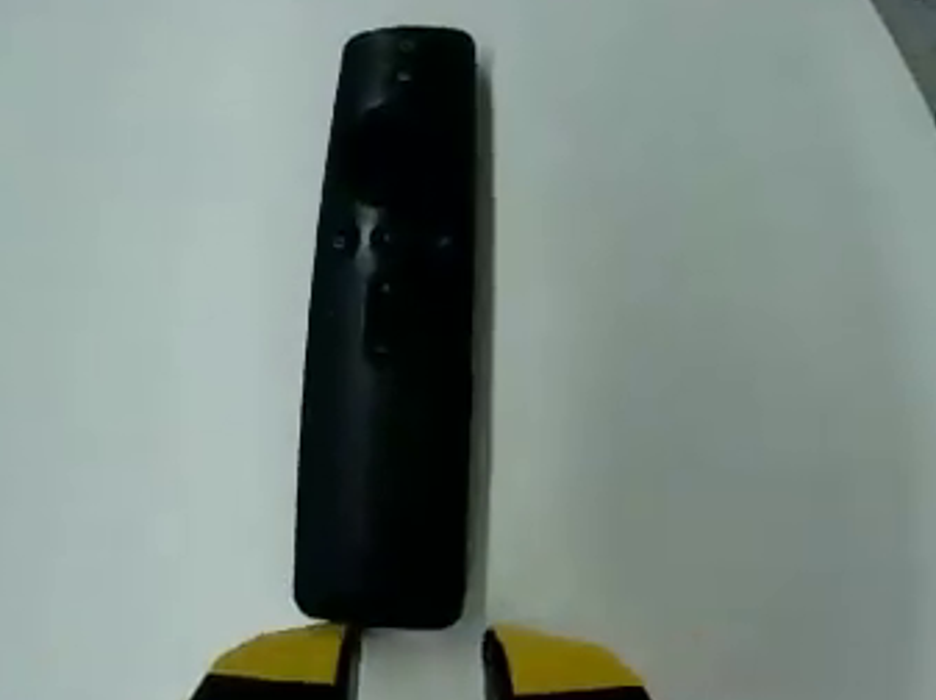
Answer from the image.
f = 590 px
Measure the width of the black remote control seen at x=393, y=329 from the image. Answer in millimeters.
Something like 37 millimeters.

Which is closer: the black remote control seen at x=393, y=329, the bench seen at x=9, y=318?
The black remote control is closer.

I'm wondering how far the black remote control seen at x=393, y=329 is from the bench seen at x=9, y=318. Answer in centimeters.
12.5 centimeters

